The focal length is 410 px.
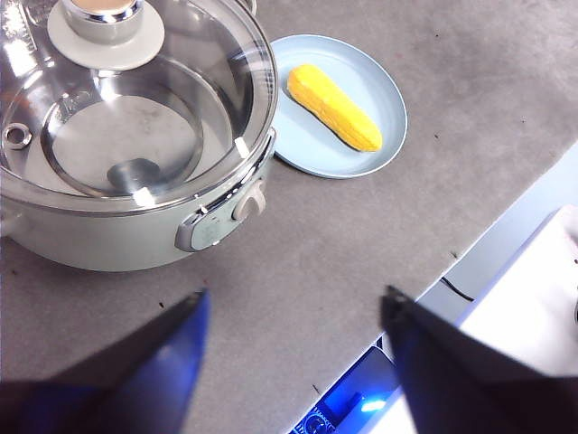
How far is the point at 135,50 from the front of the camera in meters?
0.266

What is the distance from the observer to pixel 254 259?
0.406 m

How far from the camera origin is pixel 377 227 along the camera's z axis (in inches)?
17.90

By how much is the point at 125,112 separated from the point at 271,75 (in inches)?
5.77

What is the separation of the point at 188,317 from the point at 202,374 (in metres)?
0.014

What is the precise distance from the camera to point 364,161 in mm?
477

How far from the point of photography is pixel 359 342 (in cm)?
39.8

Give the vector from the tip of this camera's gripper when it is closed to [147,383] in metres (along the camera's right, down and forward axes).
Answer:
(-0.028, 0.004, -0.055)

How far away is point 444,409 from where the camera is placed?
0.075m

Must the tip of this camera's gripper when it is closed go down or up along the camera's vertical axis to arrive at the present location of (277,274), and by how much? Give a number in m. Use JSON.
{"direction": "down", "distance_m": 0.029}

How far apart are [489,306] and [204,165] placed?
0.349 meters

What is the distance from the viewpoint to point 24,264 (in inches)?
13.96

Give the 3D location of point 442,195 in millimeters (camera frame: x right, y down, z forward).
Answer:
(177, -26, 494)

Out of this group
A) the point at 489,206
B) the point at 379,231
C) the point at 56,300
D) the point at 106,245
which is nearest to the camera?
the point at 106,245

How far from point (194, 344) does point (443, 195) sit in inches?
17.77

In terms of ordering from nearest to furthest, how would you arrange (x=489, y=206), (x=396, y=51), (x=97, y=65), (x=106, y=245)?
1. (x=97, y=65)
2. (x=106, y=245)
3. (x=489, y=206)
4. (x=396, y=51)

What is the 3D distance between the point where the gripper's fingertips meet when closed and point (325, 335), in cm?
27.6

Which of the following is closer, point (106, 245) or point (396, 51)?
point (106, 245)

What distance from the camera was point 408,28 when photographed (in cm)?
60.1

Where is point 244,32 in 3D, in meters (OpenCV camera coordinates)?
(-0.044, -0.157, 0.349)

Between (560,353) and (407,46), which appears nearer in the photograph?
(560,353)

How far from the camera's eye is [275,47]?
0.498 m

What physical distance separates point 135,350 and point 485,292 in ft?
1.554

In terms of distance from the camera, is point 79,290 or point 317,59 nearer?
point 79,290

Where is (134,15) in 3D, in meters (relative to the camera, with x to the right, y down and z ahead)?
(-0.099, -0.123, 0.252)

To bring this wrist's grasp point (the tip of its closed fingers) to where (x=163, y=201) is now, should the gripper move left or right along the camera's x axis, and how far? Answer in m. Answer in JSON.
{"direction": "left", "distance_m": 0.086}

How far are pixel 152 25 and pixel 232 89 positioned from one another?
10.8 cm
